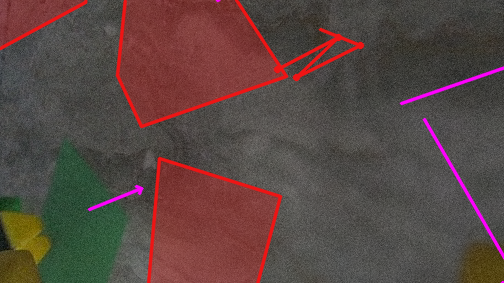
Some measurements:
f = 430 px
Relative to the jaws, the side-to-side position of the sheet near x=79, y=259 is 17.6 cm left.
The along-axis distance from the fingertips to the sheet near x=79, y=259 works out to 27.2 cm.
